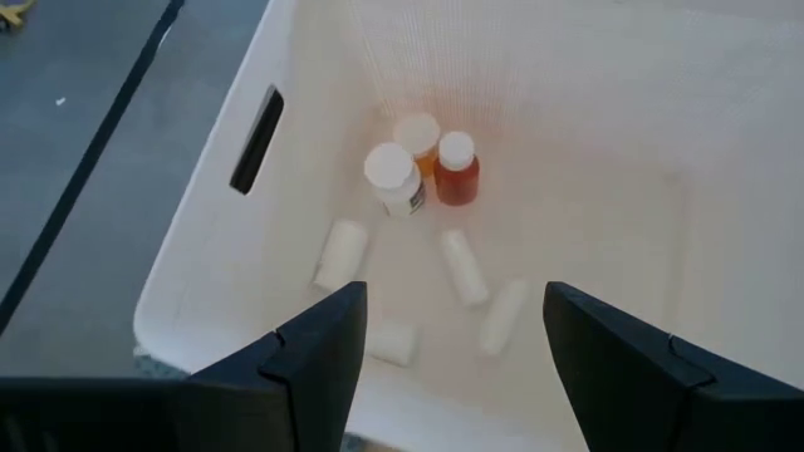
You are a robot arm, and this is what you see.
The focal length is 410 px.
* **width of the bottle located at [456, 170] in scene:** 4.0cm
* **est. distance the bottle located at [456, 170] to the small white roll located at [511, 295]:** 14.0cm
